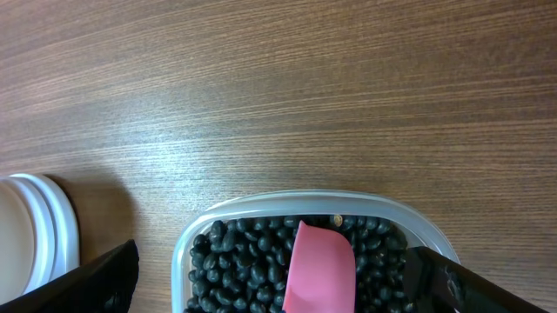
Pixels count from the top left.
Prompt: What's the depth to the point at <16, 200> (inches)?
Response: Approx. 10.7 inches

Prompt: Is the point at <230, 204> further away from the camera than the point at <363, 18>?
Response: No

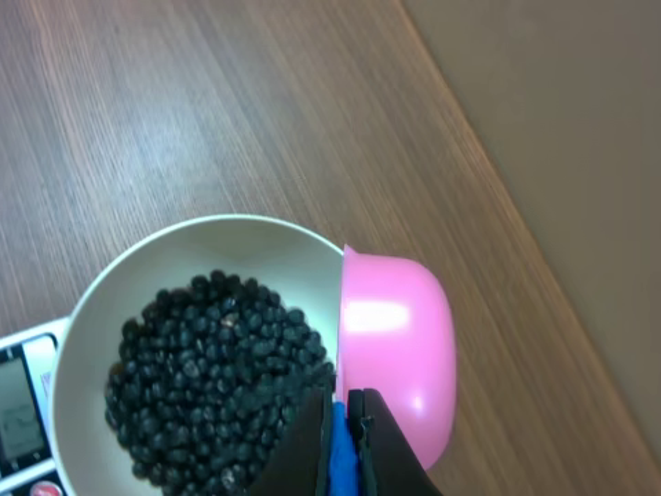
Prompt: What's the depth to the point at <77, 323> (inches)?
Response: Approx. 7.8 inches

Prompt: Is the point at <233, 385> further away from the camera than the point at <3, 196>?
Response: No

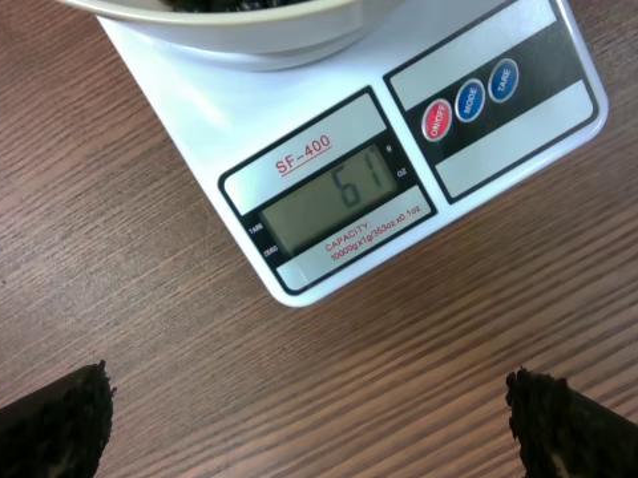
Prompt: What's the depth to the point at <291, 410> (inches)?
Response: Approx. 7.6 inches

